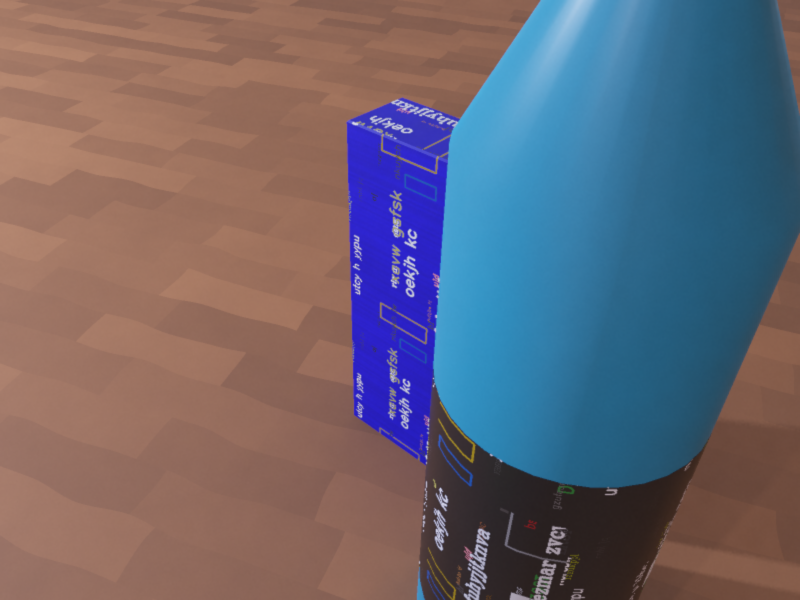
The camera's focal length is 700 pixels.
Input: Let me know whether the spot at pixel (437,576) is farther from the camera than 10 cm.
A: No
B: Yes
Output: B: Yes
Input: If I'm looking through this camera, how far away is the spot at pixel (363,280)?
A: 66 cm
B: 18 cm
C: 35 cm
D: 124 cm
Output: C: 35 cm
Input: what depth is the spot at pixel (339,299) at
A: 171 cm
B: 27 cm
C: 50 cm
D: 93 cm
Output: C: 50 cm
Input: Can you tell if the spot at pixel (496,145) is closer to the camera than the spot at pixel (679,525)?
A: Yes
B: No
Output: A: Yes
Input: From where the camera stands, is the spot at pixel (230,16) or the spot at pixel (15,434) closer?
A: the spot at pixel (230,16)
B: the spot at pixel (15,434)
Output: B: the spot at pixel (15,434)
Input: what is distance between the spot at pixel (15,434) and the spot at pixel (679,525)
A: 22 cm
B: 37 cm
C: 62 cm
Output: B: 37 cm
